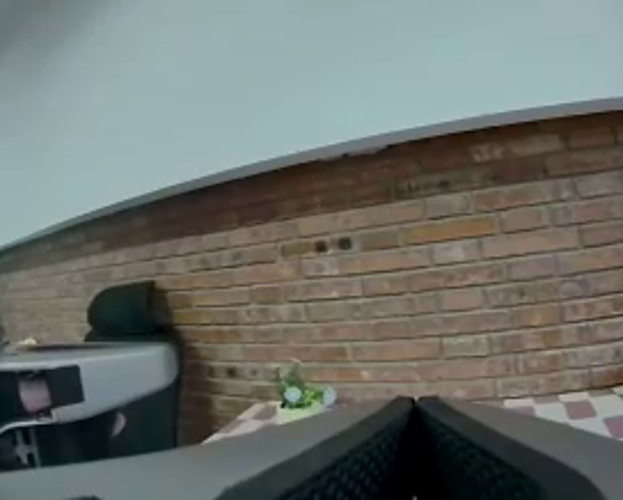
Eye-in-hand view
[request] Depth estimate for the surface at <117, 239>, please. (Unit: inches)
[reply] ~54.5 in
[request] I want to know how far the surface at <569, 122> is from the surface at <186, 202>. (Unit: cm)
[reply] ~115.6 cm
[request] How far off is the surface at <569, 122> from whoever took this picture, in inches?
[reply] ~24.4 in
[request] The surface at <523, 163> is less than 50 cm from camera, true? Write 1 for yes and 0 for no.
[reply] 0
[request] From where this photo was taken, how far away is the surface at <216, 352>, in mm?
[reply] ~1155 mm
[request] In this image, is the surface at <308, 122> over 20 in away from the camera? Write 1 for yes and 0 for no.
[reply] 1
